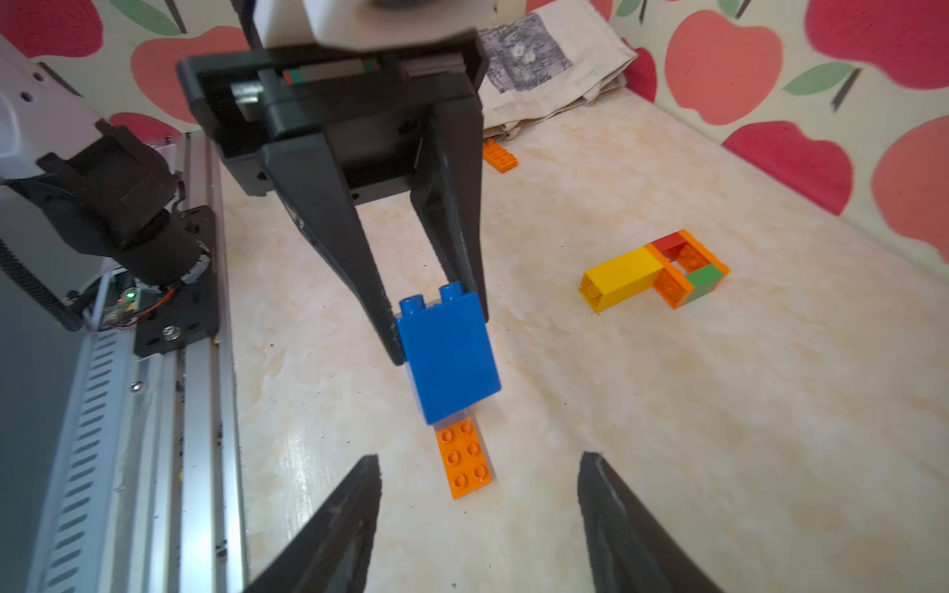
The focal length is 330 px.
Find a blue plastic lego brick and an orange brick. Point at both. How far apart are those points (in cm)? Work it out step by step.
Blue plastic lego brick: pixel (446, 344), depth ≈ 12.2 cm
Orange brick: pixel (459, 443), depth ≈ 27.2 cm
Offset across the image ≈ 10.0 cm
Depth offset = 27.2 - 12.2 = 15.0 cm
Distance = sqrt(offset across the image^2 + depth offset^2) = sqrt(10.0^2 + 15.0^2) = 18.0 cm
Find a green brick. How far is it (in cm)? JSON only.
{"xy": [707, 276], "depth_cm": 34.0}
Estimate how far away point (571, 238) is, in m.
0.416
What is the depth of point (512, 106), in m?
0.534
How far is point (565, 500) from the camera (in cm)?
25.5
